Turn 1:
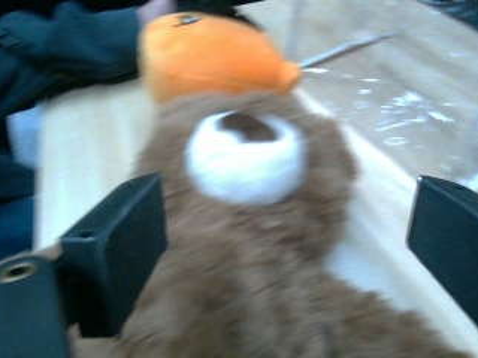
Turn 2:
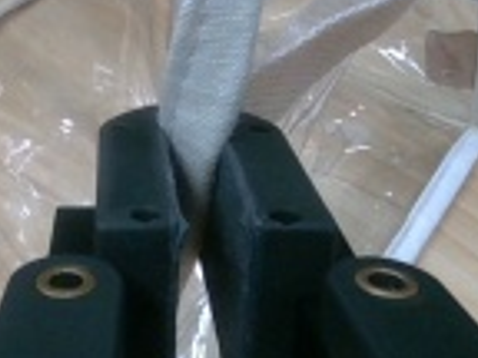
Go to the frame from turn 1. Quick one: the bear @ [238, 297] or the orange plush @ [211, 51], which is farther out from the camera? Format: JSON {"answer": "orange plush"}
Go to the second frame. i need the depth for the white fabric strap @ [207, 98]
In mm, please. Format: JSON {"answer_mm": 94}
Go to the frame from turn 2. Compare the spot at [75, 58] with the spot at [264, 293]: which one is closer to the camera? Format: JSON {"answer": "spot at [264, 293]"}
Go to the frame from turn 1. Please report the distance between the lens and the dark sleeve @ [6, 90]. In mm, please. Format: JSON {"answer_mm": 358}
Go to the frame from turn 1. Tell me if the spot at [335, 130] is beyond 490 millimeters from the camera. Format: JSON {"answer": false}
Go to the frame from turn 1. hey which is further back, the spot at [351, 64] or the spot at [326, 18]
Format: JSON {"answer": "spot at [326, 18]"}
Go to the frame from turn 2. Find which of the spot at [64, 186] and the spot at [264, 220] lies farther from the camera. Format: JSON {"answer": "spot at [64, 186]"}
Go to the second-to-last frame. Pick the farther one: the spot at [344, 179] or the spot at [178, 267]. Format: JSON {"answer": "spot at [344, 179]"}
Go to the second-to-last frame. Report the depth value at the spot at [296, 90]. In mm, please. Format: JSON {"answer_mm": 386}
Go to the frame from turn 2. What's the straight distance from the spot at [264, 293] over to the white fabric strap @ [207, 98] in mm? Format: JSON {"answer_mm": 28}
